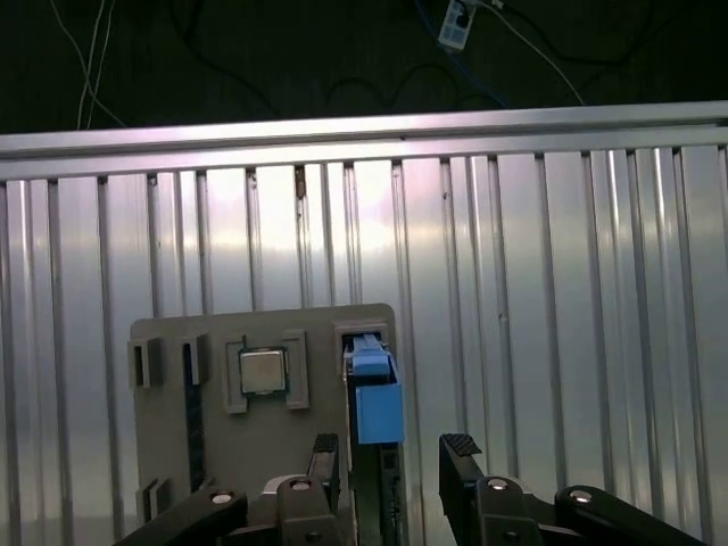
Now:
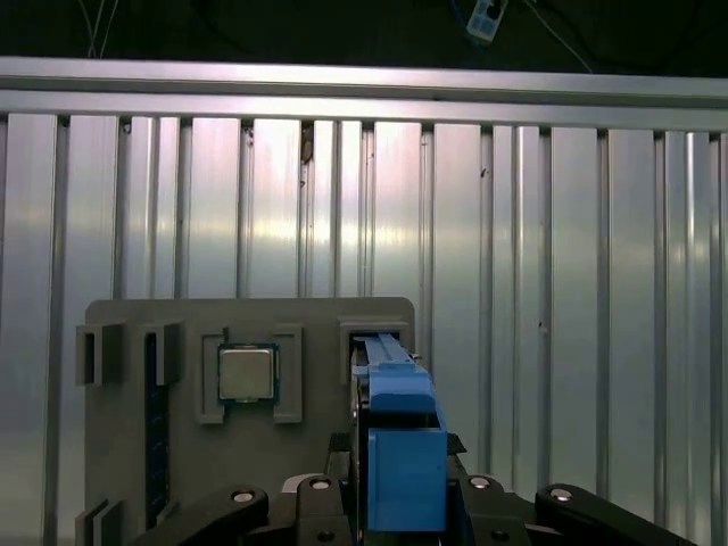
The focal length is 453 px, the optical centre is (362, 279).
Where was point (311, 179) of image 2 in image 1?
[305, 211]
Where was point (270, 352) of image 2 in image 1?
[280, 353]
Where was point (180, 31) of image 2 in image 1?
[170, 61]
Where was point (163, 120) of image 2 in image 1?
[182, 173]
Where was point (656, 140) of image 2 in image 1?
[584, 158]
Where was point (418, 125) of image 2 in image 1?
[388, 162]
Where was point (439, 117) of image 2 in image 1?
[406, 154]
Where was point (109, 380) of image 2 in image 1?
[154, 382]
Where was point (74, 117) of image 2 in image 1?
[110, 177]
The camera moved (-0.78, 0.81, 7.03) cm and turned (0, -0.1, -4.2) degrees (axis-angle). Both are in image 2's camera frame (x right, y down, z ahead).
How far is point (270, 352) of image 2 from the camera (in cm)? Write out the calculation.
Match in image 1: (280, 353)
Lens distortion: small
Without the rotation = (280, 353) rotated by (0, 0.1, 4.2) degrees = (276, 347)
Disparity in x = 276 - 270 = 6 px, too small to triangulate
Estimated depth ≈ 27.2 cm
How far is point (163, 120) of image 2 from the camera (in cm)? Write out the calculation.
Match in image 1: (182, 173)
Lens distortion: small
Without the rotation = (182, 173) rotated by (0, 0.1, 4.2) degrees = (191, 160)
Disparity in y = 160 - 120 = 40 px
Pixels from centre = 160 - 279 = -119 px
Depth = (focal length * move down - pixels from centre * move ahead) / disparity = (453 * 0.81 - (-119) * 7.03) / 40 = (366.93 - (-836.57)) / 40 = 1203.5 / 40 = 30.1 cm
